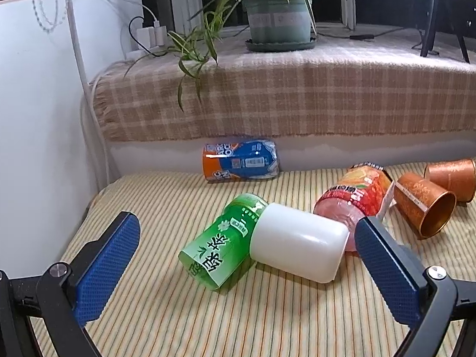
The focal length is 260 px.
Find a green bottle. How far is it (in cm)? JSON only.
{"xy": [221, 247], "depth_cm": 25.6}
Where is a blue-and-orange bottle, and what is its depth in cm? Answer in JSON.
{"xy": [242, 161], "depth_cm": 42.0}
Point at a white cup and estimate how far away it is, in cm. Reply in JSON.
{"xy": [297, 247], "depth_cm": 24.2}
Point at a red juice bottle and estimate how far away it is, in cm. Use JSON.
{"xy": [360, 199], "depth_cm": 25.9}
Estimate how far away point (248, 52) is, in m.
0.485
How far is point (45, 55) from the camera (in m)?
0.330
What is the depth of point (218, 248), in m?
0.255
